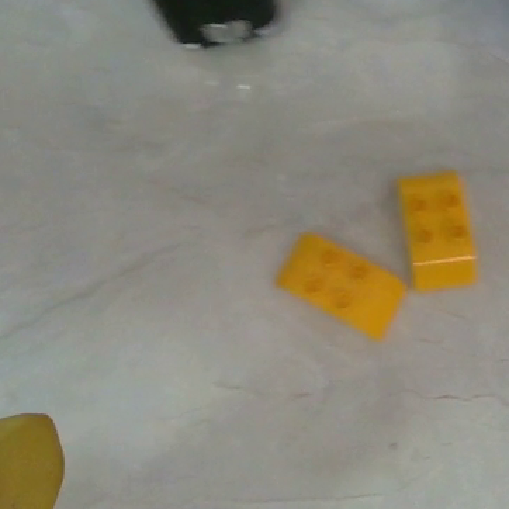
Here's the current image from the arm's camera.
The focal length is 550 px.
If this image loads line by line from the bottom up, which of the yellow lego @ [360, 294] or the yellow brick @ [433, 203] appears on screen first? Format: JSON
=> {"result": "the yellow lego"}
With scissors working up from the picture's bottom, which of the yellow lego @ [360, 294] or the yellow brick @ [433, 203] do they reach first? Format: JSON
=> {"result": "the yellow lego"}
